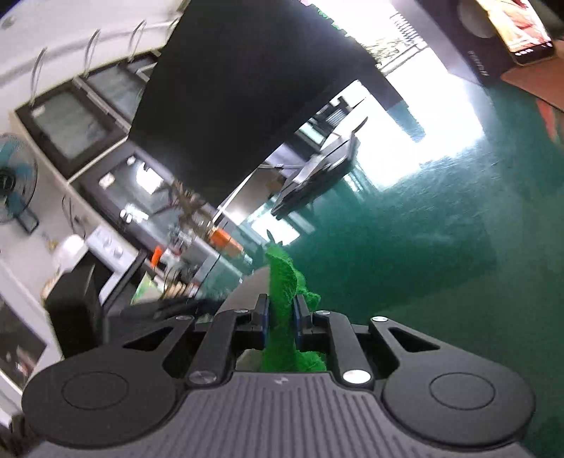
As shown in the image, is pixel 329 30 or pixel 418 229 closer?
pixel 418 229

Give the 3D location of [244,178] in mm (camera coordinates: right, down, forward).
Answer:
(-93, -145, 588)

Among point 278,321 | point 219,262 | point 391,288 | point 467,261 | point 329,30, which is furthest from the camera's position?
point 219,262

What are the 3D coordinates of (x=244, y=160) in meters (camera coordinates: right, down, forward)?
(-0.087, -0.175, 0.548)

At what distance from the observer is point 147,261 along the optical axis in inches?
48.89

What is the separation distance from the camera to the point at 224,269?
62.3cm

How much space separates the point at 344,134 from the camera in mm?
548

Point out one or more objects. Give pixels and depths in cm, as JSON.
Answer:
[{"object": "bright green cloth", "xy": [282, 278], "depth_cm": 13.3}]

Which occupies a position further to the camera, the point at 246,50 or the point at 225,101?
the point at 225,101

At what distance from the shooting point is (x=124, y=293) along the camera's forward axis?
3.437ft

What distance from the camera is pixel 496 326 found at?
10.0cm

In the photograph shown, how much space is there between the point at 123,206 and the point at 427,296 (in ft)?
4.877

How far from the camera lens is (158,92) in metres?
0.456

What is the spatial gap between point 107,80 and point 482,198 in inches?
105.70

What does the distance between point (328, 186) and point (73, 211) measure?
1.445 m

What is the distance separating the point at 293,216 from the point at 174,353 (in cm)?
43.1

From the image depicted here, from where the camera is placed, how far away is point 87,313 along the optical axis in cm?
13.5

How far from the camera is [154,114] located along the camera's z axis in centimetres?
49.9
